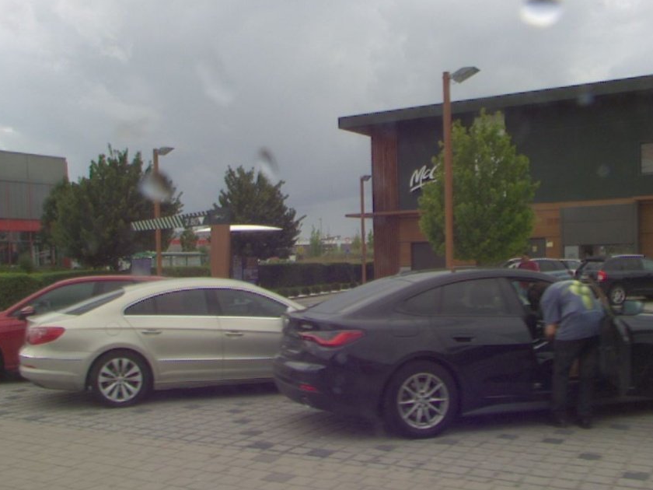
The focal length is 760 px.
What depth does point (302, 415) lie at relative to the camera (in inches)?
308

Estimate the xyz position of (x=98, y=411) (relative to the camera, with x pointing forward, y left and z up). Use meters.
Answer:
(8.26, 2.51, -1.76)

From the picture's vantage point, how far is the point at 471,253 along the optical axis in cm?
1932

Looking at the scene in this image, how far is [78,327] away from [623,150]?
3413 centimetres

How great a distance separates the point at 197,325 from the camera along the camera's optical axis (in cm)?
882

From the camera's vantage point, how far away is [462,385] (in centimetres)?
680

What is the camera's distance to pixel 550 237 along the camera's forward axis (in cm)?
3922

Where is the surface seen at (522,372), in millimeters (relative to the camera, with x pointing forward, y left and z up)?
(6905, -1776, -1121)

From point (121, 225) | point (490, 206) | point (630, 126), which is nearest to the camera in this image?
point (490, 206)

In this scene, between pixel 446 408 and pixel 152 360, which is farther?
pixel 152 360

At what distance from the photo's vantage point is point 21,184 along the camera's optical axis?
239 ft

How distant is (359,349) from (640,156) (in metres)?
34.4

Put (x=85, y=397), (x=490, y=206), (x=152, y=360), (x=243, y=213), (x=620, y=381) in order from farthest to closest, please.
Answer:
(x=243, y=213)
(x=490, y=206)
(x=85, y=397)
(x=152, y=360)
(x=620, y=381)

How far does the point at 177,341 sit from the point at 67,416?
1425mm

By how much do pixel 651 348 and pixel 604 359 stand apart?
1.08 meters

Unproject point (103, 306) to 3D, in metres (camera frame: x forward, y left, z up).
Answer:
(8.67, 2.55, -0.68)

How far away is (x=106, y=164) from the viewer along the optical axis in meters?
34.4

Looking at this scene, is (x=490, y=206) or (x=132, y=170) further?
(x=132, y=170)

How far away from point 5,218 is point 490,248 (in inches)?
2455

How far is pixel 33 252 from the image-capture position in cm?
7371

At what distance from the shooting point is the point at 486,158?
1889 cm

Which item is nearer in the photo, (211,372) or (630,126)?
(211,372)

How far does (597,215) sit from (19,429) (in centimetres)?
3376
